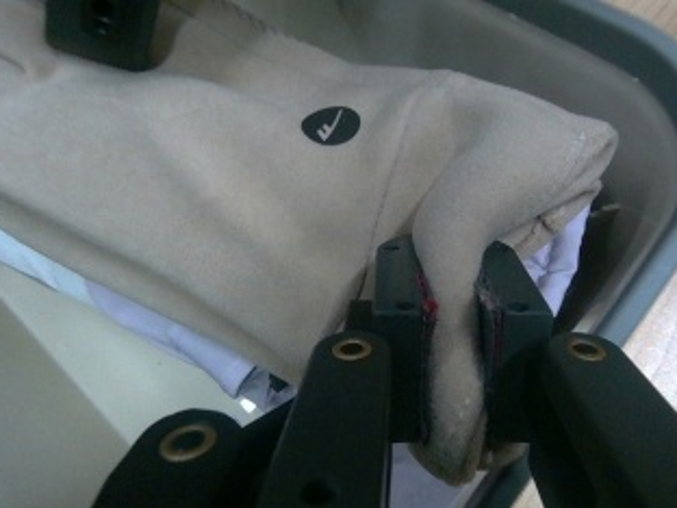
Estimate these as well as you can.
the cloth seen at (213, 179) depth (cm)	12
